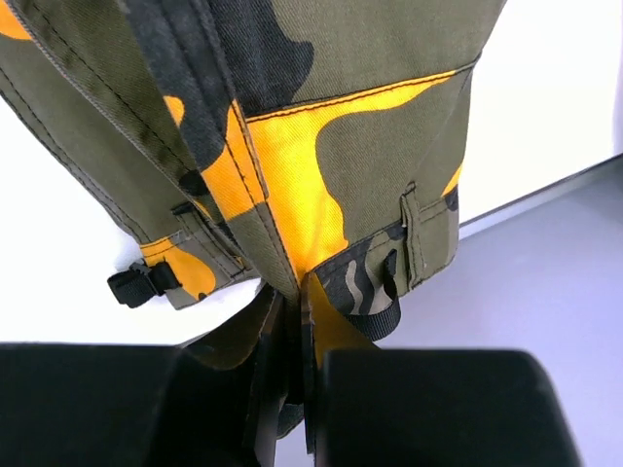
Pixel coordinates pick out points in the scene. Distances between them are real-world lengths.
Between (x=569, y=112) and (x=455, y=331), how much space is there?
16.0 centimetres

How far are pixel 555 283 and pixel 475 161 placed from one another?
0.100m

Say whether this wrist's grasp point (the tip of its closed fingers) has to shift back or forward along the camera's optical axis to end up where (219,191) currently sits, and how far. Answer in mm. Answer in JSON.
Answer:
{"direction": "back", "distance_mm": 51}

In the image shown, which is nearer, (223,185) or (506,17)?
(223,185)

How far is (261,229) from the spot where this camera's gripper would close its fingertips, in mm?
47

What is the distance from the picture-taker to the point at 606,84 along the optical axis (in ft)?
0.785

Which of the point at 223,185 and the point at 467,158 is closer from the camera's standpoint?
the point at 223,185

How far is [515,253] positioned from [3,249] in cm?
32.7

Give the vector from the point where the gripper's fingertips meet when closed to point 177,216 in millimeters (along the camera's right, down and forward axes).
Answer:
(-56, -27, 28)

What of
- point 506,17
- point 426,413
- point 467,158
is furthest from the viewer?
point 467,158

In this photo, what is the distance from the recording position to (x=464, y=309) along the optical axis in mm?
262

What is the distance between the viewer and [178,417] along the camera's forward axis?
45 millimetres

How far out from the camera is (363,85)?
0.411 feet

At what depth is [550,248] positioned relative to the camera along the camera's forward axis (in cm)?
27.6

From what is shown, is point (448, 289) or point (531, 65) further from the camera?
point (448, 289)

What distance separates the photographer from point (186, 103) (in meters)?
0.085

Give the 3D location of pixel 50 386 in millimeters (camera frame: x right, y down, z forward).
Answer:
(-22, 12, 32)

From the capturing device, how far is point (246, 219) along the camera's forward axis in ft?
0.343

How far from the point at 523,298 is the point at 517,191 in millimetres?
74

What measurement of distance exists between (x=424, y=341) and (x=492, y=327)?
4.4cm

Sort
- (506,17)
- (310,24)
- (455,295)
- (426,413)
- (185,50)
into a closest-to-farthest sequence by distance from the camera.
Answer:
(426,413)
(185,50)
(310,24)
(506,17)
(455,295)

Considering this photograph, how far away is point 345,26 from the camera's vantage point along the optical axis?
0.114 metres

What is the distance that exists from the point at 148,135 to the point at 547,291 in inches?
10.08

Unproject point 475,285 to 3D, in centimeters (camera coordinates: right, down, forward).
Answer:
(11.8, 3.3, 27.3)

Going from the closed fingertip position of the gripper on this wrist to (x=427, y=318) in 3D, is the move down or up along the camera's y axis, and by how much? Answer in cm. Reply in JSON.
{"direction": "down", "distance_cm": 3.9}

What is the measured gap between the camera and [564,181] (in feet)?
0.899

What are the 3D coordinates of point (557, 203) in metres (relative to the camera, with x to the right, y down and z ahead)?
(0.190, -0.027, 0.292)
